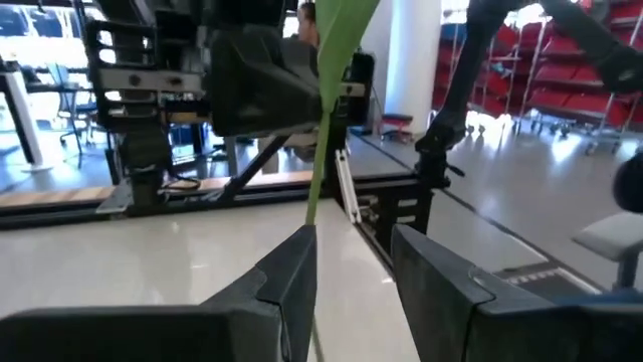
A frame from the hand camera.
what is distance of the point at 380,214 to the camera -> 74.2 cm or so.
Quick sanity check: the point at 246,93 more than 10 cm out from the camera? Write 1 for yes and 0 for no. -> 1
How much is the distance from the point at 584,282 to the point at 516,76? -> Straight line: 395.1 cm.
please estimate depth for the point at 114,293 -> The depth is 40.7 cm.
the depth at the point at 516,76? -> About 480.2 cm.
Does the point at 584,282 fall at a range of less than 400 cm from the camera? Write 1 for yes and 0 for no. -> 1
